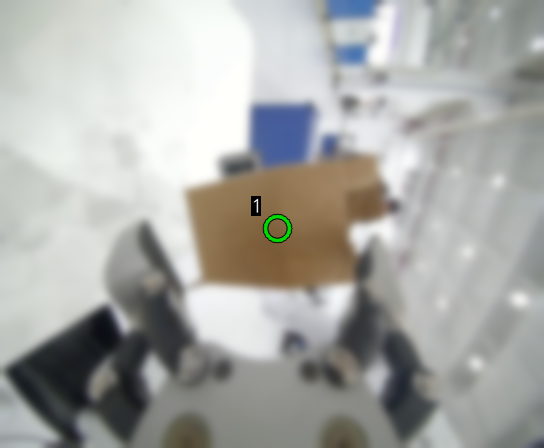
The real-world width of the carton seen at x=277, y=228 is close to 8.1 cm.
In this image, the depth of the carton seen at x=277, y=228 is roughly 13.2 cm.
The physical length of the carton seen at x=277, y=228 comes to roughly 14.9 cm.
